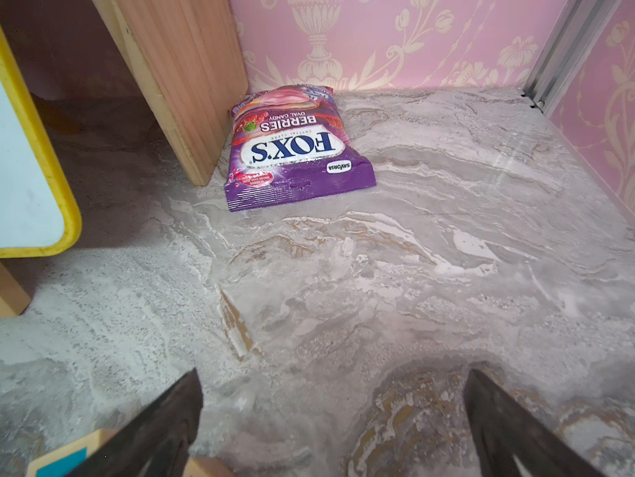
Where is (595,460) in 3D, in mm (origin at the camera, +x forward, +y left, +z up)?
(132, -141, -106)

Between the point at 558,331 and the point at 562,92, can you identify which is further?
the point at 562,92

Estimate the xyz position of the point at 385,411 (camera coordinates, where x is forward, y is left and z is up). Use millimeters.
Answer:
(151, -39, -91)

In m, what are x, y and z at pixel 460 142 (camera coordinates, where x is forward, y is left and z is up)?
(0.289, -0.159, 0.099)

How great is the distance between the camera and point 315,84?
39.3 centimetres

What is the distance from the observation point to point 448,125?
309mm

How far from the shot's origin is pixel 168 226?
24.1cm

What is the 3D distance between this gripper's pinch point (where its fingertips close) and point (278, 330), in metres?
0.091

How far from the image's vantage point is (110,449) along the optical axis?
6.8 cm

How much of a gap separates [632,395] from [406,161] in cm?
22.3

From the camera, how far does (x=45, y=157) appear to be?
0.463 feet

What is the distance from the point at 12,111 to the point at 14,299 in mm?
133

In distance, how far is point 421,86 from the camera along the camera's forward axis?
39.3 centimetres

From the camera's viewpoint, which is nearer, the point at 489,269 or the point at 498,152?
the point at 489,269

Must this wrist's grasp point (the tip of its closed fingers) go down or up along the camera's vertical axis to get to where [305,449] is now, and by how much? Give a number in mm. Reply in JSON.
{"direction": "down", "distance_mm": 55}

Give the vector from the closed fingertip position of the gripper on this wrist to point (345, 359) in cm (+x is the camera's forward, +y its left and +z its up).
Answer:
(7.2, -1.3, -2.2)

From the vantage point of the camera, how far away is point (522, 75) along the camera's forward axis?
0.383 metres

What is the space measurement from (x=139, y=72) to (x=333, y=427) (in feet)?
0.802

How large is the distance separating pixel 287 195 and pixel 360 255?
8.7cm

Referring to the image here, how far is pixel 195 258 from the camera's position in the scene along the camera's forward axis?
21.9cm

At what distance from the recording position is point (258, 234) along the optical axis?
0.756ft

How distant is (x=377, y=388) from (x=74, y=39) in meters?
0.521

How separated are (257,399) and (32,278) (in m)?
0.203

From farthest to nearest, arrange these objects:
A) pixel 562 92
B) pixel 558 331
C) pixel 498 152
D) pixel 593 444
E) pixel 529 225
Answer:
pixel 562 92 > pixel 498 152 > pixel 529 225 > pixel 558 331 > pixel 593 444

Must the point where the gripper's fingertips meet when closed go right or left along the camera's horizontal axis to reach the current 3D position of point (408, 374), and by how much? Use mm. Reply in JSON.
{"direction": "right", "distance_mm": 51}

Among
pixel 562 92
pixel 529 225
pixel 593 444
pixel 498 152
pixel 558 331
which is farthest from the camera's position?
pixel 562 92

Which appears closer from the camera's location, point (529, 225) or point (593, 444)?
point (593, 444)
